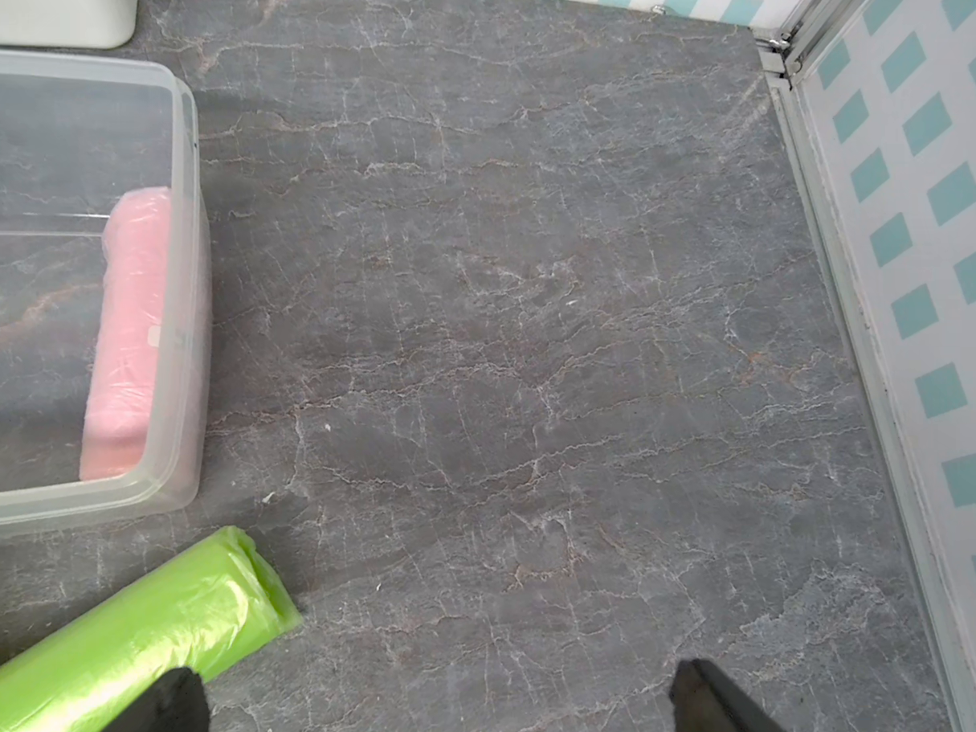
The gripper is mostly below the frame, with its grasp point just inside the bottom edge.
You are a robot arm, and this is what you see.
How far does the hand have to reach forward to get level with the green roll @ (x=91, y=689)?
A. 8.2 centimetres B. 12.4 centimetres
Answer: A.
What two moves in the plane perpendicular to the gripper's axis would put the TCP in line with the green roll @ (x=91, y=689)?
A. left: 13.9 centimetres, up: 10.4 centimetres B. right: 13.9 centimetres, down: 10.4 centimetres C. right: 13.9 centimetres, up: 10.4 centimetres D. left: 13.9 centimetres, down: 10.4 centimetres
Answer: D.
